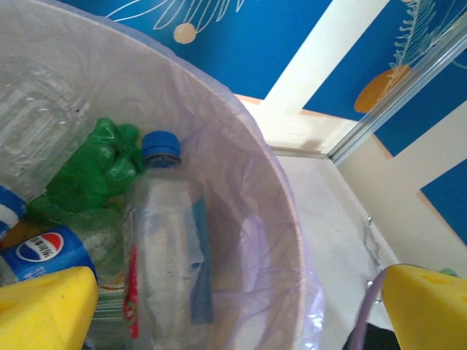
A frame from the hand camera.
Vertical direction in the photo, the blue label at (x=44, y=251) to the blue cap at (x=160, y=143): up.
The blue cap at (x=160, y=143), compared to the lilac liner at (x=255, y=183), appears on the left side in the image.
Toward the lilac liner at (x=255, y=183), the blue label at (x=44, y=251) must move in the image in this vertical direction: up.
